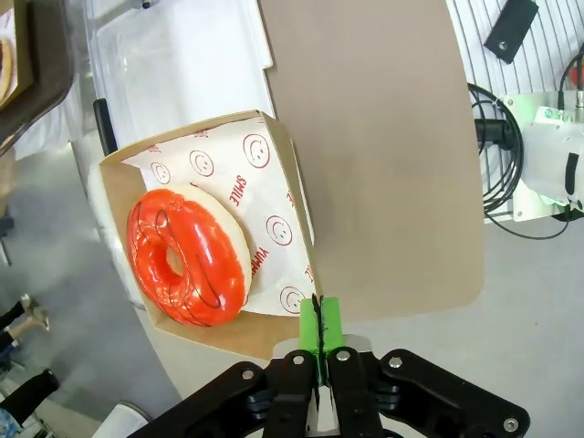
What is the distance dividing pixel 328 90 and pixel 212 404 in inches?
16.06

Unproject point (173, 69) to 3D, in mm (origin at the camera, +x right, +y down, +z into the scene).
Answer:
(-177, -232, 443)

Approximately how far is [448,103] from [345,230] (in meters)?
0.231

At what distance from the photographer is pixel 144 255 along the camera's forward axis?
185 millimetres

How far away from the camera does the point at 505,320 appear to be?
50.90 inches

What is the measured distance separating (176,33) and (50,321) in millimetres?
2993

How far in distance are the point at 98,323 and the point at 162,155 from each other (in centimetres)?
247.0

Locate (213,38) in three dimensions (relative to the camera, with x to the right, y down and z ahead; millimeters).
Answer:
(-110, -264, 415)

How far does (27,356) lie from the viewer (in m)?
2.791

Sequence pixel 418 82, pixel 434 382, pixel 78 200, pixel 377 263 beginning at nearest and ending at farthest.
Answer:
pixel 434 382 < pixel 418 82 < pixel 377 263 < pixel 78 200

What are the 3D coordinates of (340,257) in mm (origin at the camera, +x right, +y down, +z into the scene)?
(75, 51, 490)

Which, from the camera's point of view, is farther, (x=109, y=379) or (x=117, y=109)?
(x=109, y=379)

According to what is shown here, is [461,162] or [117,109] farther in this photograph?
[117,109]

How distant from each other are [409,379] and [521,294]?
5.092 ft

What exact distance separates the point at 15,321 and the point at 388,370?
3.603 meters

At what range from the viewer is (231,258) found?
0.543 feet

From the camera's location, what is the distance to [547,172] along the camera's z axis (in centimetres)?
40.3

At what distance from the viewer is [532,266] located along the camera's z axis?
118.0cm

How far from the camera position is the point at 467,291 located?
0.464 meters

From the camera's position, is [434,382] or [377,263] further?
[377,263]

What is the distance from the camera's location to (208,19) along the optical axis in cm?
40.5

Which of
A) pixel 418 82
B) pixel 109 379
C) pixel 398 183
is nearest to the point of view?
pixel 418 82

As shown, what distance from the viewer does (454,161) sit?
40.8 centimetres
